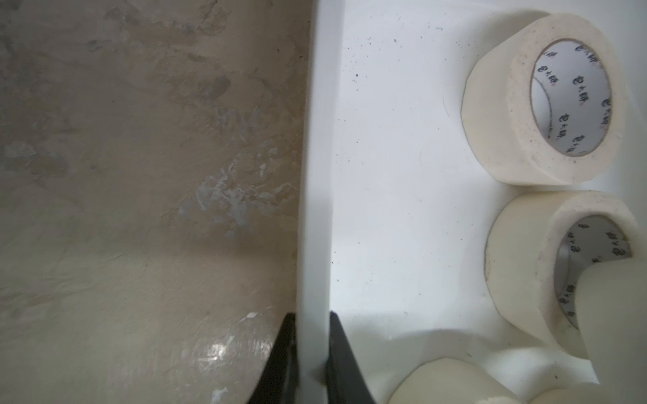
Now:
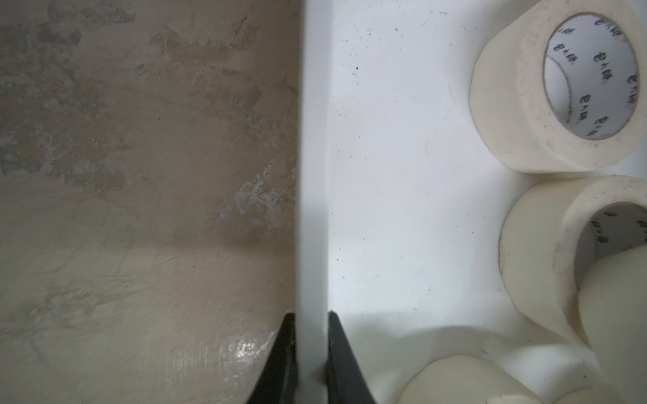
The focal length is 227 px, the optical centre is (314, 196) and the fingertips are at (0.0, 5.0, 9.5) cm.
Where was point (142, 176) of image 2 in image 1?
[90, 164]
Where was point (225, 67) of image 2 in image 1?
[191, 52]
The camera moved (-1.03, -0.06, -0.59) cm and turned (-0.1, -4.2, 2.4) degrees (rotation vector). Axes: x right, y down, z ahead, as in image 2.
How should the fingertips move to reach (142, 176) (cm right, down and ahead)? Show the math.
Same point in image 1: (90, 164)
Lens distortion: small
With the camera's turn undone = (90, 164) rotated by (0.1, 4.2, -2.4) degrees = (120, 174)
Shift in x = 120 - 142 = -22 px
Pixels from centre = 120 - 314 = -194 px
Depth = (focal length * move right - pixels from centre * move ahead) / shift = (227 * (-1.03) - (-194) * (-0.59)) / (-22) = (-233.81 - 114.46) / (-22) = -348.27 / (-22) = 15.8 cm
Right of the camera = (x - centre x) * depth / focal length = (142 - 314) * 15.8 / 227 = -12.0 cm
Down from the camera = (y - centre y) * depth / focal length = (176 - 196) * 15.8 / 227 = -1.4 cm
From the fingertips = (right, down, depth) - fingertips = (-12.0, -1.4, 15.8) - (0.0, 5.0, 9.5) = (-12.0, -6.4, 6.3) cm
Between the fingers? no
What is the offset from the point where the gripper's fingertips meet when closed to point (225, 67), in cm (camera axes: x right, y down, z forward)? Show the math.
Same point in image 1: (191, 52)
Lens distortion: small
With the camera's turn undone = (191, 52) rotated by (0.1, 4.2, -2.4) degrees = (206, 61)
Shift in x = 206 - 225 = -19 px
Pixels from centre = 206 - 314 = -108 px
Depth = (focal length * move right - pixels from centre * move ahead) / shift = (227 * (-1.03) - (-108) * (-0.59)) / (-19) = (-233.81 - 63.72) / (-19) = -297.53 / (-19) = 15.7 cm
Right of the camera: about -6.1 cm
Down from the camera: about -8.4 cm
From the fingertips = (right, down, depth) - fingertips = (-6.1, -8.4, 15.7) - (0.0, 5.0, 9.5) = (-6.1, -13.4, 6.2) cm
Between the fingers? no
